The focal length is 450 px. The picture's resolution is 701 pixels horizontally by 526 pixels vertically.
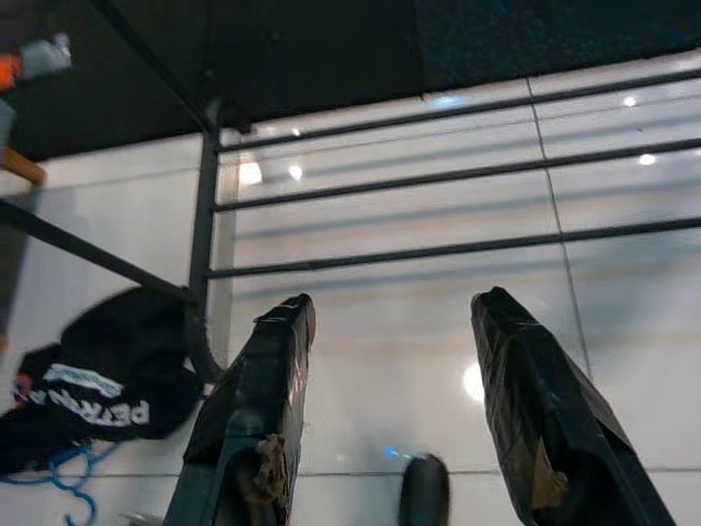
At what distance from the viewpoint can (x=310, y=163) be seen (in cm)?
76.4

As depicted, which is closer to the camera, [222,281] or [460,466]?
[460,466]

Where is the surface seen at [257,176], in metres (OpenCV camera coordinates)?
(-0.166, -0.151, 0.778)

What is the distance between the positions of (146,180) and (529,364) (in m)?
0.868

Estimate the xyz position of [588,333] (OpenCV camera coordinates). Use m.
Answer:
(0.313, 0.093, 0.586)

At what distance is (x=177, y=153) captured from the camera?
2.697 ft

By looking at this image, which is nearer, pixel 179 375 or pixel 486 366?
pixel 486 366

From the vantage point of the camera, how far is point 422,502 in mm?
543

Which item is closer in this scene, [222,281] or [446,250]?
[446,250]

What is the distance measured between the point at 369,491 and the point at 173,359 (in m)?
0.337

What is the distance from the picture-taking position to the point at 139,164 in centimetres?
83.3

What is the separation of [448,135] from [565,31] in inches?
10.11

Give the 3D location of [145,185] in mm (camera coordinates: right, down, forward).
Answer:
(-383, -143, 815)

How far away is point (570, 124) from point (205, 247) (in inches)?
22.87

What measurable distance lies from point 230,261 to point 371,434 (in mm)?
357

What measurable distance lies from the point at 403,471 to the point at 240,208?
16.62 inches

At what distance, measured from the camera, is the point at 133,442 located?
66.3 centimetres

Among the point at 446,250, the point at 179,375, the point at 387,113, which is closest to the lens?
the point at 446,250

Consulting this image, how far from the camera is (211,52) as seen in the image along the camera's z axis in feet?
2.858

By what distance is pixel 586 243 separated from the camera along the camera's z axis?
62.3 cm

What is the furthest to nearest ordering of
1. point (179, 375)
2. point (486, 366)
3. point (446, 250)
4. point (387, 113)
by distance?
point (387, 113), point (179, 375), point (446, 250), point (486, 366)

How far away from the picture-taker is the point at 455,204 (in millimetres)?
681

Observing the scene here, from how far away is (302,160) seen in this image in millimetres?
769
